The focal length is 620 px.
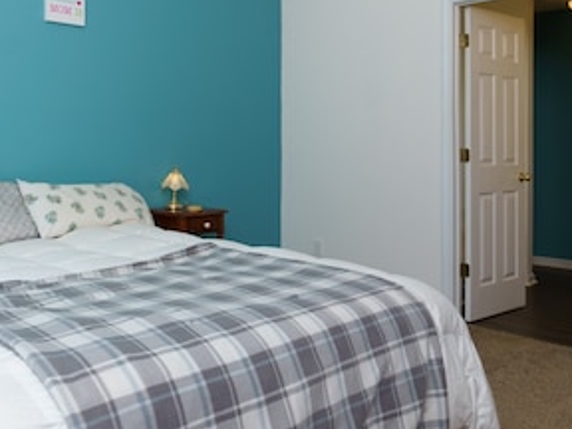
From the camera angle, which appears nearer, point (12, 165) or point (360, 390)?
point (360, 390)

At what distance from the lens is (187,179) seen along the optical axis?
4019mm

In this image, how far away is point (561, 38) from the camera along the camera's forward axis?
586cm

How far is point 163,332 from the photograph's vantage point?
131 cm

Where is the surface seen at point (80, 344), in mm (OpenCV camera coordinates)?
(-409, 259, 1184)

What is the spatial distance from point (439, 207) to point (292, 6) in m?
1.78

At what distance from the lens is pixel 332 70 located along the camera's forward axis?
4.36 m

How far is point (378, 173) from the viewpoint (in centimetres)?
420

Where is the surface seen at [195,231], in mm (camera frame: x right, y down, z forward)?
(-555, 100, 3693)

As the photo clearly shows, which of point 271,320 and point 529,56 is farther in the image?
point 529,56

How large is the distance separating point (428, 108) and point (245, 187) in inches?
51.0

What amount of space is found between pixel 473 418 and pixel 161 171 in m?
2.43

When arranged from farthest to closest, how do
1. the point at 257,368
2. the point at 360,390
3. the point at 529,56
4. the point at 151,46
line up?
the point at 529,56
the point at 151,46
the point at 360,390
the point at 257,368

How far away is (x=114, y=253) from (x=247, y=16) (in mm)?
2581

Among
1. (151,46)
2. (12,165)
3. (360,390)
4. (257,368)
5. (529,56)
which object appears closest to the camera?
(257,368)

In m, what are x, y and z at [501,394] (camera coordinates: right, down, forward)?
(0.89, 0.77, 2.91)

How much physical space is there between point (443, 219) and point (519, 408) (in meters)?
1.41

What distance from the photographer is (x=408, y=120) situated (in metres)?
4.05

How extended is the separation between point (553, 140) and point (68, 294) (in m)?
5.24

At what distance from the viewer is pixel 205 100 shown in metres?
4.09

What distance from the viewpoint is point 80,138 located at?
11.0 ft

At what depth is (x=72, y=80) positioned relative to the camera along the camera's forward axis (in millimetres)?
3302

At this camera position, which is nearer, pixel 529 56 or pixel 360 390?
pixel 360 390
